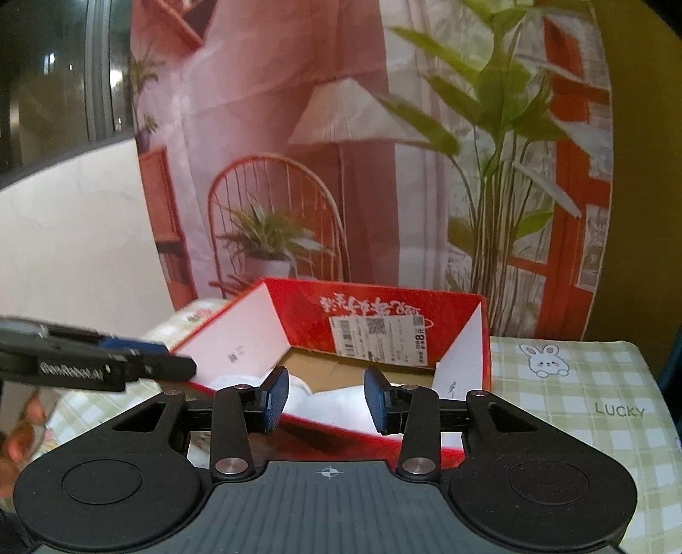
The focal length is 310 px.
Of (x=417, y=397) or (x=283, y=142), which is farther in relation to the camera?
(x=283, y=142)

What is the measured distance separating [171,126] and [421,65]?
0.696 metres

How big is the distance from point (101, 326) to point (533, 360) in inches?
55.05

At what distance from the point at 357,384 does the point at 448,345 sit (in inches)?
5.29

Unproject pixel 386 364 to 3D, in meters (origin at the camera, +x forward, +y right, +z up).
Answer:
(0.441, 0.086, -0.095)

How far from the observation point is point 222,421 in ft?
0.242

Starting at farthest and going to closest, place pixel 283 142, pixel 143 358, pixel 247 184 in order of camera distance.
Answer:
pixel 247 184 > pixel 283 142 > pixel 143 358

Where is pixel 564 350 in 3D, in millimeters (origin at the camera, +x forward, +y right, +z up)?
(419, 401, -89)

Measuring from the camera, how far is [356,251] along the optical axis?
649mm

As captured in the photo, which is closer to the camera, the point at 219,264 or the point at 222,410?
the point at 222,410

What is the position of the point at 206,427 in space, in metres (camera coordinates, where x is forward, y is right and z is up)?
(0.085, -0.036, -0.039)

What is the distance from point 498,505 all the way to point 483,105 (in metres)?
0.549

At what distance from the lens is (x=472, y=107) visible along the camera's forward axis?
1.345ft

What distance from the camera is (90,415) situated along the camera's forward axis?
386 mm

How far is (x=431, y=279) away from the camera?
59.1 cm

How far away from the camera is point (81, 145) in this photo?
905mm

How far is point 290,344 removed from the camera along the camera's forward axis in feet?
1.644

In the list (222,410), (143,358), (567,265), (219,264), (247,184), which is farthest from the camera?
(219,264)

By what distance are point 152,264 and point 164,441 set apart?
1.274 m

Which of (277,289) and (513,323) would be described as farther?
(513,323)

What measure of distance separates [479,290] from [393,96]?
0.386 meters

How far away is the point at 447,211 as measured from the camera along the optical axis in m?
0.518

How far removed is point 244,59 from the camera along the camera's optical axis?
1.818ft
